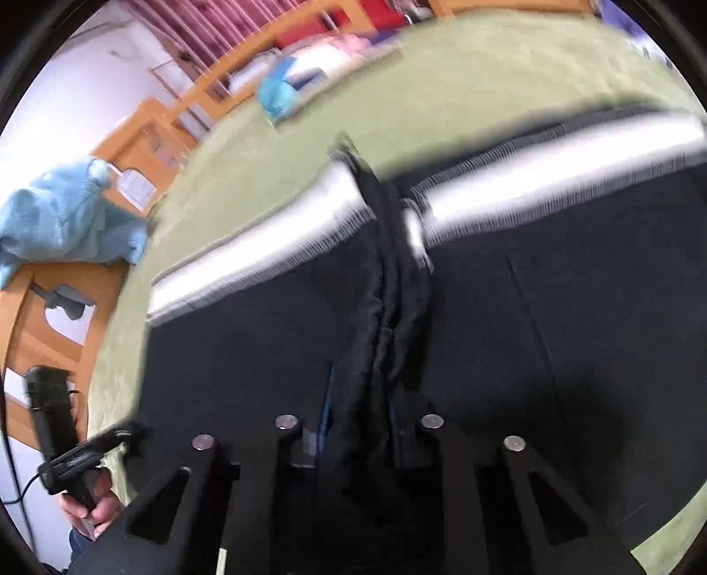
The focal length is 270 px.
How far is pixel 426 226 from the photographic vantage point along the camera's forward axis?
154mm

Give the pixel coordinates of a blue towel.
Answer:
(62, 217)

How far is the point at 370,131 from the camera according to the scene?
0.871 ft

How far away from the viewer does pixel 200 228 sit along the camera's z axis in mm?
371

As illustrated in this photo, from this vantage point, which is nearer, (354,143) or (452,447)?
(452,447)

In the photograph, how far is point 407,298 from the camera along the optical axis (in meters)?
0.135

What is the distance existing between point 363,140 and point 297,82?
301 millimetres

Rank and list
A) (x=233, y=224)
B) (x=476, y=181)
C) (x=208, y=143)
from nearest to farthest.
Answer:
(x=476, y=181), (x=233, y=224), (x=208, y=143)

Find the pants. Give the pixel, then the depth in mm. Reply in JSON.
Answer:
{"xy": [553, 319], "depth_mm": 102}

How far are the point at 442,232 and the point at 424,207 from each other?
0.022 m

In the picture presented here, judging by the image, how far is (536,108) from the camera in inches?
6.83

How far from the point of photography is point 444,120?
21.9 cm

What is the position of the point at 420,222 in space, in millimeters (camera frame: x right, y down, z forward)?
(37, -47, 155)

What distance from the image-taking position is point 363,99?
33.4cm

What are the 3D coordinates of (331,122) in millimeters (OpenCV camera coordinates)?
(-39, -259, 332)

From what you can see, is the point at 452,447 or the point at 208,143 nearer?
the point at 452,447

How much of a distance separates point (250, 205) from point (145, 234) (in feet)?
1.708

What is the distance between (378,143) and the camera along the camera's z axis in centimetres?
24.4

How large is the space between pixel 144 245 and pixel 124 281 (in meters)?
0.131
